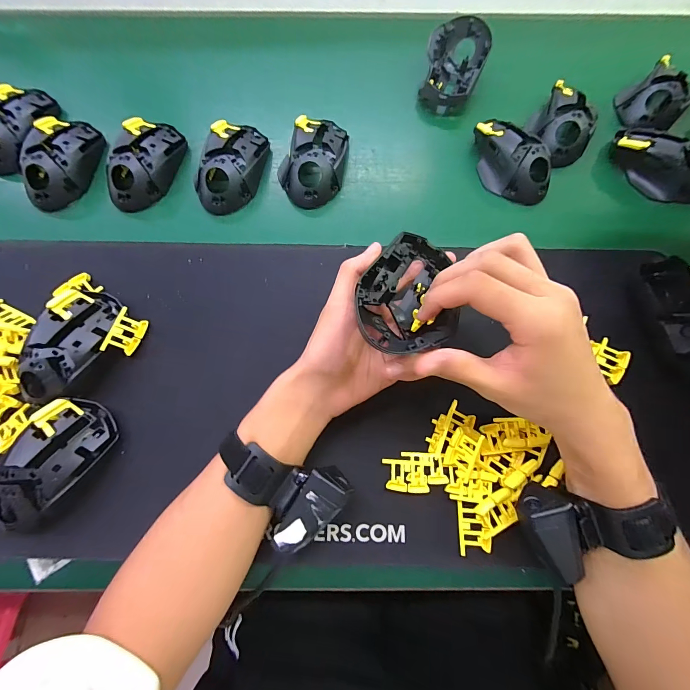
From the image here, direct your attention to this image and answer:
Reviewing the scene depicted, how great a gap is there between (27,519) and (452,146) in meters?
0.57

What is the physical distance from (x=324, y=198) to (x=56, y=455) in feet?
1.16

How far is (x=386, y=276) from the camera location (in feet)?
0.89

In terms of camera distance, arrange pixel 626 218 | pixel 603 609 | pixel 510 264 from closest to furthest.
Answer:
pixel 510 264 < pixel 603 609 < pixel 626 218

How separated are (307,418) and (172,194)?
0.32 metres

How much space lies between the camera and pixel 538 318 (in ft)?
0.63

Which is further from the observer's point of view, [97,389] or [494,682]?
[494,682]

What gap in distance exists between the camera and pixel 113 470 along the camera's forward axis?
298 mm

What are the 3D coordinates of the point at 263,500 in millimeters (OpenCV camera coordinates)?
(-62, 119, 253)

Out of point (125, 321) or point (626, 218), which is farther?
point (626, 218)

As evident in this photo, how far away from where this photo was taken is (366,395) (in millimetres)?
273

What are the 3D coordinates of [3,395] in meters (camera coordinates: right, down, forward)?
(-0.315, 0.046, 0.305)

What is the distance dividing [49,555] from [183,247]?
1.004ft

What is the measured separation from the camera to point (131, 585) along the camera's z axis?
23.5 cm

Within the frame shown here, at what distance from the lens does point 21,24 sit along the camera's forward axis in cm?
53.3

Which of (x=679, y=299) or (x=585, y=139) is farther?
(x=585, y=139)

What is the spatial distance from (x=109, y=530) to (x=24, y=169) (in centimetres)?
39.5

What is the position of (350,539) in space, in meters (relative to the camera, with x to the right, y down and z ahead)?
(0.005, 0.168, 0.287)

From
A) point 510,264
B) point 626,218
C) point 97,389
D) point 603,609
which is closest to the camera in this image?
point 510,264

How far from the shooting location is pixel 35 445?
0.909 ft

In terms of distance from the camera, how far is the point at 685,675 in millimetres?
227

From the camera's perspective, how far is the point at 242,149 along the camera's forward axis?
36.7cm

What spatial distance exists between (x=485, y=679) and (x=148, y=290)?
573 mm
